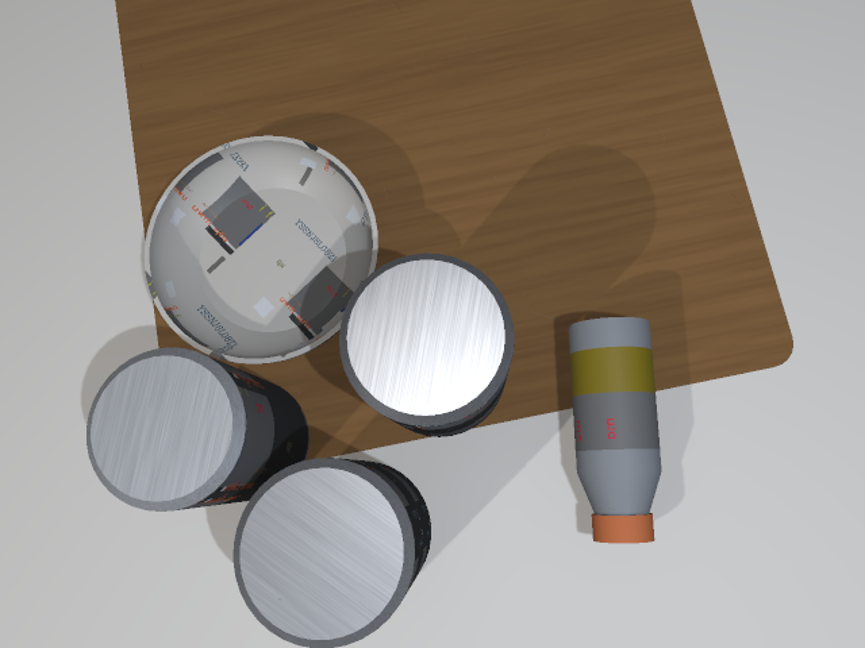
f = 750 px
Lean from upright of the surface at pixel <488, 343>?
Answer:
About 90 degrees.
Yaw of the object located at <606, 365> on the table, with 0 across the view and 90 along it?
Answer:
About 89 degrees.
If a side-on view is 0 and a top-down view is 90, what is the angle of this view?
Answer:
About 78 degrees.
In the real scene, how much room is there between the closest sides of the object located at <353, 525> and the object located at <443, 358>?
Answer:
About 2.2 centimetres.
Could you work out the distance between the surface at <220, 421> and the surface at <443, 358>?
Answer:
About 9.3 centimetres.
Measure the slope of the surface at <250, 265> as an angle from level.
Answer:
About 0 degrees.
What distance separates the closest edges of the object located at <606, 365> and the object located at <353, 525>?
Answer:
About 8.0 centimetres.
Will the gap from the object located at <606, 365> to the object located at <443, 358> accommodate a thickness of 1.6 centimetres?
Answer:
Yes.
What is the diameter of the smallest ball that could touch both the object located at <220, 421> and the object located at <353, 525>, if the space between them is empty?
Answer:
About 1.0 centimetres.
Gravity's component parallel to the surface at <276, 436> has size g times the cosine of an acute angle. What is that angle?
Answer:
About 0 degrees.
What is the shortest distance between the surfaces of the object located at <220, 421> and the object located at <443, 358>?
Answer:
About 4.1 centimetres.
